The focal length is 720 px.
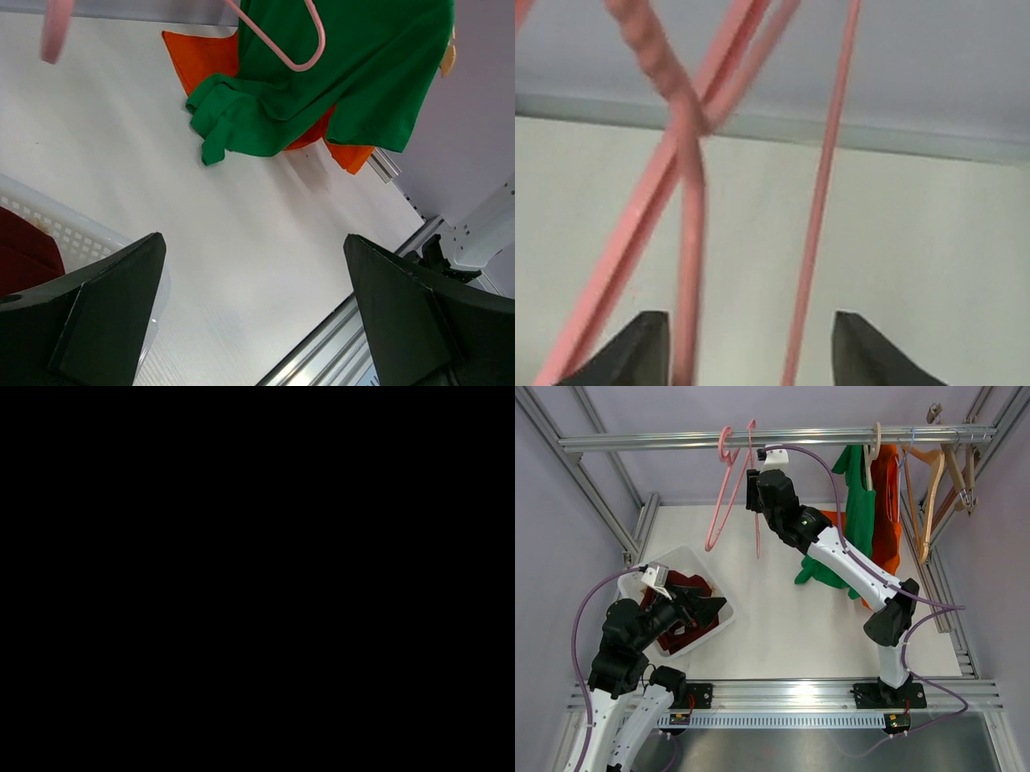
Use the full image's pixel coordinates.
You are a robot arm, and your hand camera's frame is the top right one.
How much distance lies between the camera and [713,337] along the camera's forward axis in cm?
54.3

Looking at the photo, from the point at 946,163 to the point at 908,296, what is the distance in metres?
0.126

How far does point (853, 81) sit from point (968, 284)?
0.188m

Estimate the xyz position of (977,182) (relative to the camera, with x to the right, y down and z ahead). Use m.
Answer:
(0.165, -0.008, 0.585)

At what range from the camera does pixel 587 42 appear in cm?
63.7

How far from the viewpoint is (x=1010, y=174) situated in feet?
1.916

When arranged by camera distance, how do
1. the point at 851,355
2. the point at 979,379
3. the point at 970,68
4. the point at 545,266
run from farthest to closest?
the point at 545,266 > the point at 970,68 > the point at 979,379 > the point at 851,355

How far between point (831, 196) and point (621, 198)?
0.184 m

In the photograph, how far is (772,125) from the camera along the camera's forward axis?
0.648 meters

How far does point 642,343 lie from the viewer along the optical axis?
0.123m

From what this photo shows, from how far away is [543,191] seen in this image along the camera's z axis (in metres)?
0.648

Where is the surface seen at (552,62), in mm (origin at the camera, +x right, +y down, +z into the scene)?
(-206, -121, 675)

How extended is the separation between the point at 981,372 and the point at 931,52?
0.776ft

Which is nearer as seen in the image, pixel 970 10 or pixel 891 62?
pixel 970 10

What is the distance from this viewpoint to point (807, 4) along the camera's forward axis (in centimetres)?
53.3

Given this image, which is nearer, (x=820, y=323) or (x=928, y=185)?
(x=820, y=323)

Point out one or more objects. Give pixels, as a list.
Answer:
- pink hanger [690, 251]

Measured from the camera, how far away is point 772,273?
56.6 cm
